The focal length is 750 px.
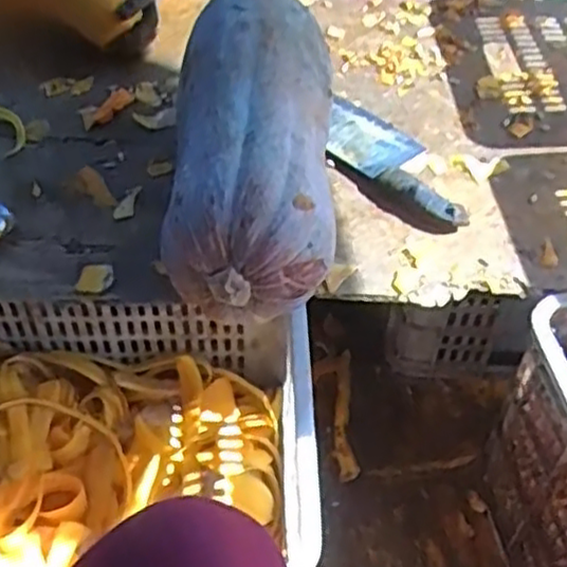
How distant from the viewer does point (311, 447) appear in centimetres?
66.5

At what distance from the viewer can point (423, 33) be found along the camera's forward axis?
39.90 inches

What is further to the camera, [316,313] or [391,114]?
[316,313]

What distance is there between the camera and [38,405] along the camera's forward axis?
82.8 centimetres

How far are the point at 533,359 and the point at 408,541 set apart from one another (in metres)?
0.275

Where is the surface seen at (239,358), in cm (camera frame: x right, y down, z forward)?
(-5.3, 8.9, 89.7)

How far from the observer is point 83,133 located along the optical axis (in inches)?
33.70

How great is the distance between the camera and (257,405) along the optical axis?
0.873 metres

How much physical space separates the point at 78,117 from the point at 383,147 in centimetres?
36.1

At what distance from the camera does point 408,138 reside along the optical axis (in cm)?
87.6

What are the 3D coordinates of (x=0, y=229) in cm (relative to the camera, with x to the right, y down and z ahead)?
(-30.0, -5.8, 78.4)

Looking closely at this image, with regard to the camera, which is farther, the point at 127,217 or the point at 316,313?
the point at 316,313

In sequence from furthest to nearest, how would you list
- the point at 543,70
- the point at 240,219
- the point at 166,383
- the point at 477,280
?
the point at 543,70 → the point at 166,383 → the point at 477,280 → the point at 240,219

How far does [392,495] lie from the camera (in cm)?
90.3

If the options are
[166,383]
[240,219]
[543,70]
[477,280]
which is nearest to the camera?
[240,219]

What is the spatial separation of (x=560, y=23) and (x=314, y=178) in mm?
563

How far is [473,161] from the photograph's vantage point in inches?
33.80

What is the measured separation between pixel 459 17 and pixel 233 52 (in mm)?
444

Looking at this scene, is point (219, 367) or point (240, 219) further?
point (219, 367)

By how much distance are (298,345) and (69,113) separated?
1.375ft

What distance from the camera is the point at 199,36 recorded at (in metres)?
0.788

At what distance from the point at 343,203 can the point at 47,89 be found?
1.313 ft

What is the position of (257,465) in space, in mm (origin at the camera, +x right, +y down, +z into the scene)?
(-28, 199, 818)
